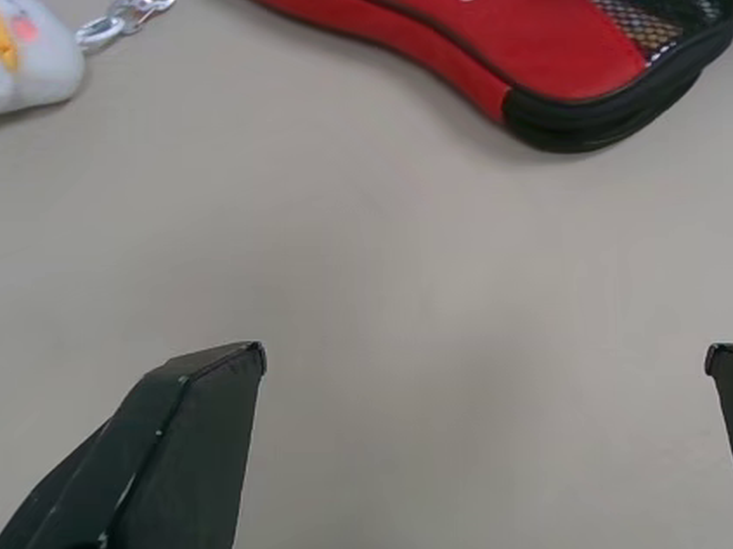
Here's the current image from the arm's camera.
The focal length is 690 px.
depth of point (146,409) 7.2 centimetres
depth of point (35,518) 6.2 centimetres
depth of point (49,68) 25.8 centimetres
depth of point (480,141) 26.6 centimetres
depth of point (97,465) 6.6 centimetres
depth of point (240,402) 9.3 centimetres
